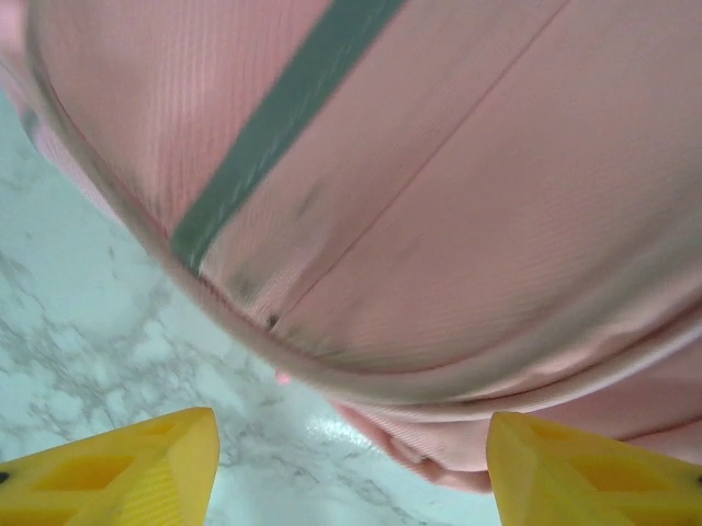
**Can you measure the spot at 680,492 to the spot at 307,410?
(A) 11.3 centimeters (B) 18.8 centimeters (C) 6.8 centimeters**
B

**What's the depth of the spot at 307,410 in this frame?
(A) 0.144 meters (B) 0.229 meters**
B

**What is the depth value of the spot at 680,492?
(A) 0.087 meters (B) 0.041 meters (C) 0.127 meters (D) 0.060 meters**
D

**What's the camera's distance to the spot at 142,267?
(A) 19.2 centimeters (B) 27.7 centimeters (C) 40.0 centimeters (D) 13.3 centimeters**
B

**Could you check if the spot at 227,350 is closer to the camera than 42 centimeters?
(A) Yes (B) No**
A

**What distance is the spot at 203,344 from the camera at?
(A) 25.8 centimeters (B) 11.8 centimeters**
A

